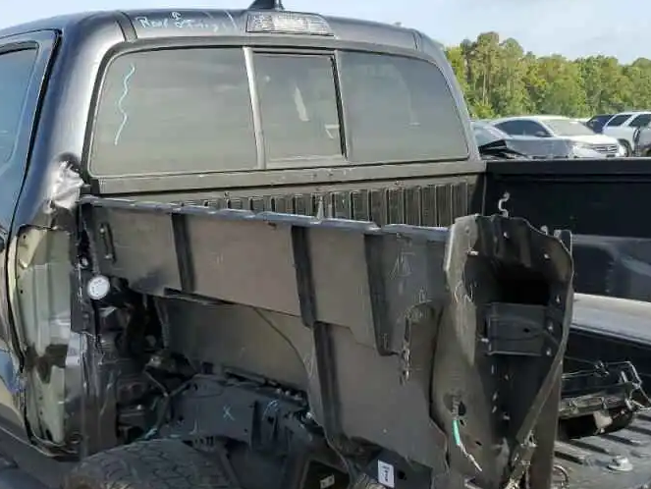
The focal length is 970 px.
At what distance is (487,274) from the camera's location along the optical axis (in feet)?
6.08

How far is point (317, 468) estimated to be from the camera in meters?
2.73

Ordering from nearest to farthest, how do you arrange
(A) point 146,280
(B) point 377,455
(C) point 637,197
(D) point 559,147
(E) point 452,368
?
(E) point 452,368 → (B) point 377,455 → (A) point 146,280 → (C) point 637,197 → (D) point 559,147

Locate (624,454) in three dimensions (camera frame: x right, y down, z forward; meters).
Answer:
(0.71, 0.50, 2.23)

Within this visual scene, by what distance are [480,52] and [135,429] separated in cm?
5238

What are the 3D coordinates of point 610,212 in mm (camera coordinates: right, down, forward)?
(1137, -129, 3825)

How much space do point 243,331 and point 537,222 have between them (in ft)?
6.11

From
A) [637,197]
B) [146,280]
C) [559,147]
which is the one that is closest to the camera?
[146,280]

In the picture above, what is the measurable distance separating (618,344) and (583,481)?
859 mm

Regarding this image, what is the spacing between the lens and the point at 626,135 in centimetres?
2372

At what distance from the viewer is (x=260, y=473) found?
2820 millimetres

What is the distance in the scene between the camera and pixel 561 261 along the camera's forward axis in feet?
5.78

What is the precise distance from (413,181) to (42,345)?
1.77m

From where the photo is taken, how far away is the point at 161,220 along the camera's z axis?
2.76 meters

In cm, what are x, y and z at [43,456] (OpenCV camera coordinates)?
(-107, 80, 369)

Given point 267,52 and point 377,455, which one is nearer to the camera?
point 377,455

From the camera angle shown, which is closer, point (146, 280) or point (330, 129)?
point (146, 280)

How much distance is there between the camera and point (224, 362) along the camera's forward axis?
292 centimetres

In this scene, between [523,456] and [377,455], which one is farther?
[377,455]

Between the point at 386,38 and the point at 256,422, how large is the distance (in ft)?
6.88

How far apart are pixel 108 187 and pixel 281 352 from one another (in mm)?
1074

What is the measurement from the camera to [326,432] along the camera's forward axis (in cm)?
233

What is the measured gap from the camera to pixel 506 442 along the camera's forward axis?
6.12ft
